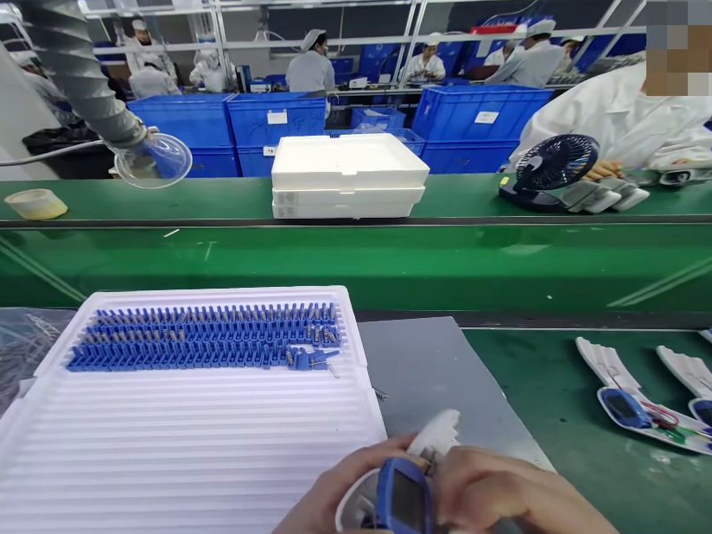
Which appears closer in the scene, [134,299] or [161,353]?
[161,353]

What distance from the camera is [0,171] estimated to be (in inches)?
47.46

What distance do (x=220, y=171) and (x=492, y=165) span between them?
1.819m

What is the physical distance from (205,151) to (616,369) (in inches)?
78.44

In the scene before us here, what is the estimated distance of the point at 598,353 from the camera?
445 mm

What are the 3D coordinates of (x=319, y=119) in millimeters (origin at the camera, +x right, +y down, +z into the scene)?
(-214, -1119, 1558)

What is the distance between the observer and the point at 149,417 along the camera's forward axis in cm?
24.2

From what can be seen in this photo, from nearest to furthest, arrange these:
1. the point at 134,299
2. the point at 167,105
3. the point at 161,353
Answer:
the point at 161,353 → the point at 134,299 → the point at 167,105

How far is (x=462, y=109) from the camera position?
1.678m

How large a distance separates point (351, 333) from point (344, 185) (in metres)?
0.430

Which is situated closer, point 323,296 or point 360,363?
point 360,363

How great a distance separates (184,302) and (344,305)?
0.753 ft

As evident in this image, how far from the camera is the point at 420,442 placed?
0.675 ft

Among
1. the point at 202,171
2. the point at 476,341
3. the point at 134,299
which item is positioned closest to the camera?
the point at 134,299

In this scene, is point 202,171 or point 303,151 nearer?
point 303,151

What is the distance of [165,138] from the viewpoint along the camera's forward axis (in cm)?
53.1

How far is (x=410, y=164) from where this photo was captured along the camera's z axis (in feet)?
2.090

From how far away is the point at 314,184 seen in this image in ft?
1.914

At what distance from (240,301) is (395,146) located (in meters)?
0.681

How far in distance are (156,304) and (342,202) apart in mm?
472

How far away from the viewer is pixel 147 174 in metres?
1.426

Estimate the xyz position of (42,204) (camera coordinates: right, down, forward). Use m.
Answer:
(-0.801, -0.222, 0.524)

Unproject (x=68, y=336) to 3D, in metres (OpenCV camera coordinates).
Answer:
(-0.373, 0.122, 0.269)
